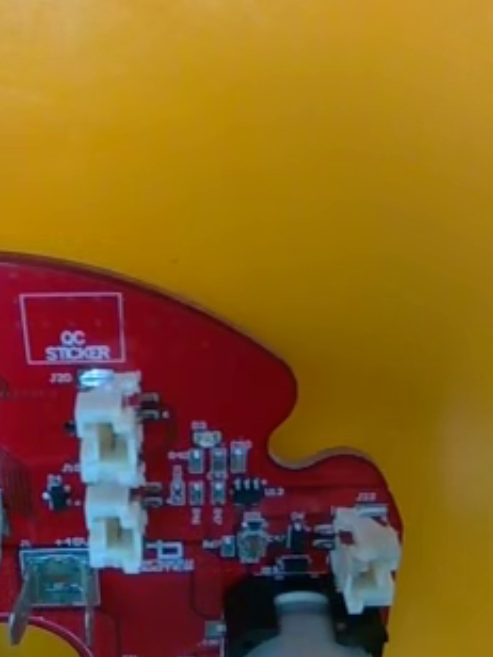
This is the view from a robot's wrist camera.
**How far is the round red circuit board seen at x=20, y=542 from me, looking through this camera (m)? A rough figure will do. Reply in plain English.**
Measured from the camera, the round red circuit board seen at x=20, y=542 is 0.09 m away.

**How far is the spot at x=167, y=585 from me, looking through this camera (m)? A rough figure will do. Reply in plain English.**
The spot at x=167, y=585 is at a depth of 0.10 m.

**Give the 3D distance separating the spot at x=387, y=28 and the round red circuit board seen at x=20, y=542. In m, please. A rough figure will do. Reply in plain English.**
The Euclidean distance from the spot at x=387, y=28 to the round red circuit board seen at x=20, y=542 measures 0.07 m.

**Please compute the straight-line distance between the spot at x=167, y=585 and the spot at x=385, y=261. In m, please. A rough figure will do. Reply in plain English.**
In the real scene, the spot at x=167, y=585 and the spot at x=385, y=261 are separated by 0.04 m, point to point.

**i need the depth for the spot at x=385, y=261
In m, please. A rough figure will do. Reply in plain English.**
The depth of the spot at x=385, y=261 is 0.10 m.

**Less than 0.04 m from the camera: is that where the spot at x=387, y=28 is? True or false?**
false

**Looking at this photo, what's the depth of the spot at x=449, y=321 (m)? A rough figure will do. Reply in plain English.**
From the lens, the spot at x=449, y=321 is about 0.10 m away.

